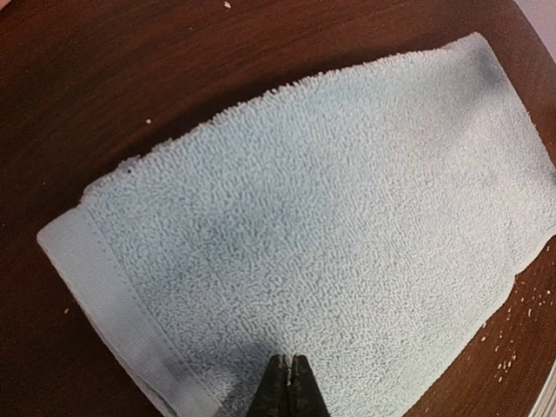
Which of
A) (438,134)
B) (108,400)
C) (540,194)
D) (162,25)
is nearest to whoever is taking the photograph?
(108,400)

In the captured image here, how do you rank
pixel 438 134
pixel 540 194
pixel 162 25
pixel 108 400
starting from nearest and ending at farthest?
pixel 108 400 → pixel 162 25 → pixel 438 134 → pixel 540 194

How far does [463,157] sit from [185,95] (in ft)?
0.489

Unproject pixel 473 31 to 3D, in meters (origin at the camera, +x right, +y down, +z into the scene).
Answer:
(0.182, -0.180, 0.203)

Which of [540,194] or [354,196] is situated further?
[540,194]

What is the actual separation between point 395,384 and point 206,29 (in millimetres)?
189

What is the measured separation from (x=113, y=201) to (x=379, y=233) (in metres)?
0.103

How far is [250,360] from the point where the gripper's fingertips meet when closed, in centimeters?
1.4

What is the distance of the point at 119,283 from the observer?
87 millimetres

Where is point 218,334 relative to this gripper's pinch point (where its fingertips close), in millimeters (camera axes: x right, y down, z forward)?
(-25, -12, 3)

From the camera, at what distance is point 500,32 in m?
0.232

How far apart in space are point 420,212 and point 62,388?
177mm

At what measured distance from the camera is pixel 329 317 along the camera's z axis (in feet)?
0.351

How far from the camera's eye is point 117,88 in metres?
0.104

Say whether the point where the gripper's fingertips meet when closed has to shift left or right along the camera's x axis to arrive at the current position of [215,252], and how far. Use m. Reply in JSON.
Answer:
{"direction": "left", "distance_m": 0.025}

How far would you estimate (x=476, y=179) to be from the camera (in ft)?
0.478

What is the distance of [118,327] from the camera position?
3.31 inches

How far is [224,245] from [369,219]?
0.196ft

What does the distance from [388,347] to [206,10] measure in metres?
0.184

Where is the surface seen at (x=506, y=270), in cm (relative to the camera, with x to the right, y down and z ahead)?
(13.7, 3.3, 14.4)

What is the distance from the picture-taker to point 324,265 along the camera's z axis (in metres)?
0.109

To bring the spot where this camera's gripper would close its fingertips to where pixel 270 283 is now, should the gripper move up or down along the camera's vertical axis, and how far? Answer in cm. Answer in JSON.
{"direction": "up", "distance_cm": 2.9}

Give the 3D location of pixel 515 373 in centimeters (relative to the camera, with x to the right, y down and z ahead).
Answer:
(18.9, 12.9, 16.5)

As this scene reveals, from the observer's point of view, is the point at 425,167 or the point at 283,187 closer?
the point at 283,187

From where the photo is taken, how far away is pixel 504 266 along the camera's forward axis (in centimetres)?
14.4

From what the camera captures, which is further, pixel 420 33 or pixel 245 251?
pixel 420 33

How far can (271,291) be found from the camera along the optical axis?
4.03 inches
